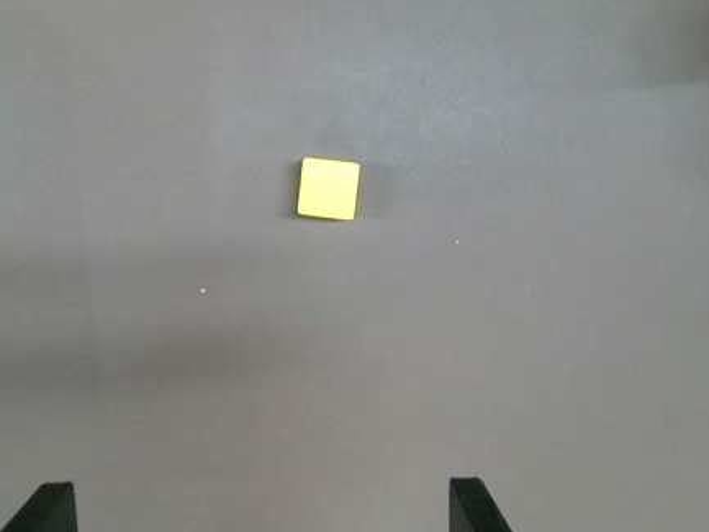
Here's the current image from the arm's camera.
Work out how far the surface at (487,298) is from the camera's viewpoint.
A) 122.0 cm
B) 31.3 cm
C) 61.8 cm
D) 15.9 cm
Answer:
C)
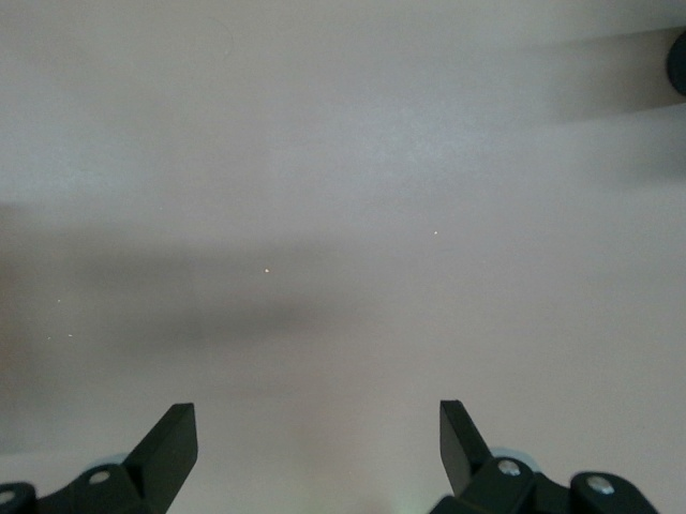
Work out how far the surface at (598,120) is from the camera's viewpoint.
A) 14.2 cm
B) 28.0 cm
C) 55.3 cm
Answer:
C)
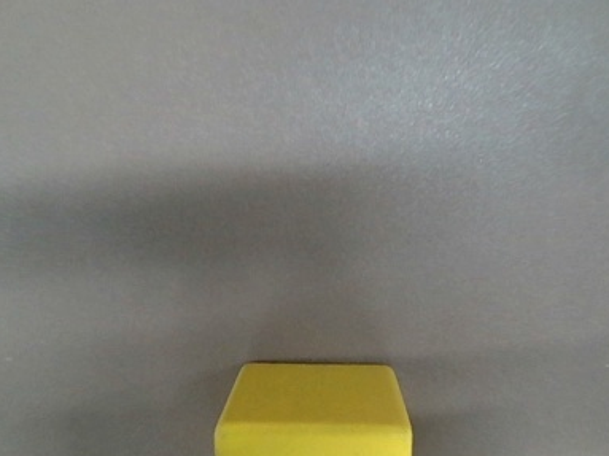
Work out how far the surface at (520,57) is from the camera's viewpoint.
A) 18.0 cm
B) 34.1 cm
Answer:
A)
